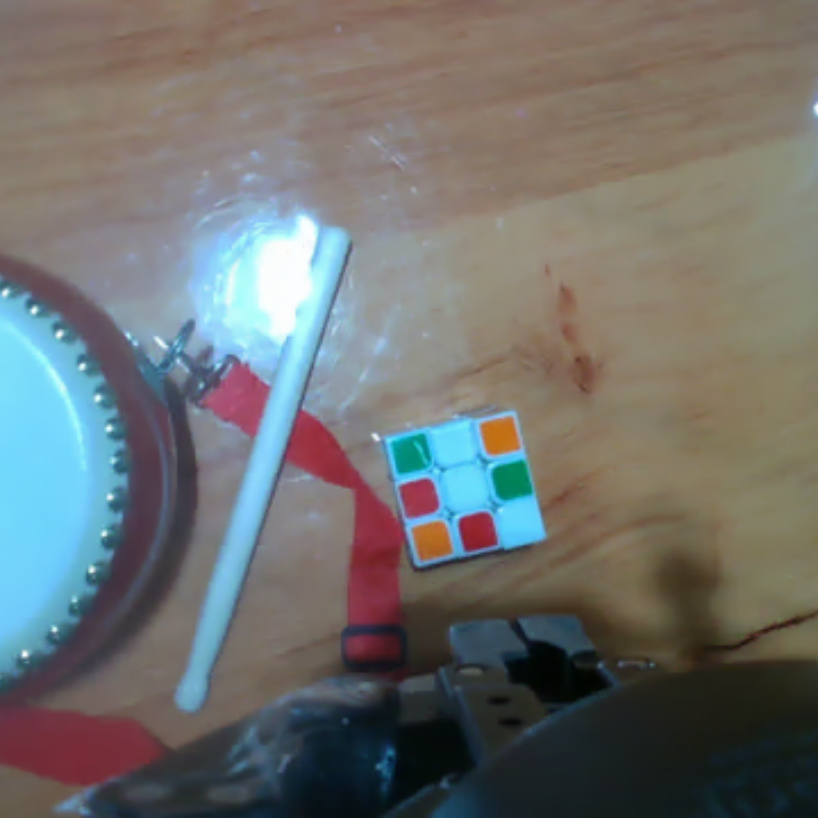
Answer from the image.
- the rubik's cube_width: 6 centimeters
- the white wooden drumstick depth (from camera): 46 centimeters
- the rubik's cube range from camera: 41 centimeters
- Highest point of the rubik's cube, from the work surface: 6 centimeters
